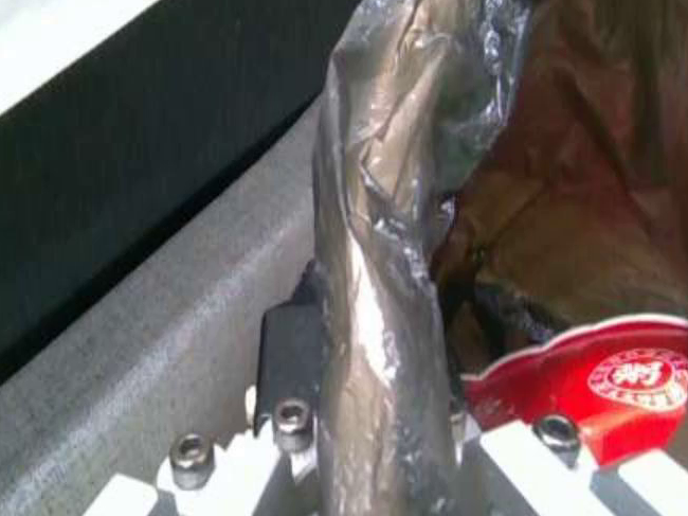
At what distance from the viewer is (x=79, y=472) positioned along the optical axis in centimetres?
22.9

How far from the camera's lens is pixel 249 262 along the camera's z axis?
0.942ft

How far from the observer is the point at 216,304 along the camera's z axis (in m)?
0.271

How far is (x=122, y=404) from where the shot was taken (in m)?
0.238

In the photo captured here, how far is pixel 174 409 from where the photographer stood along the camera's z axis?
25.7 cm

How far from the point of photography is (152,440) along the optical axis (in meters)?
0.251
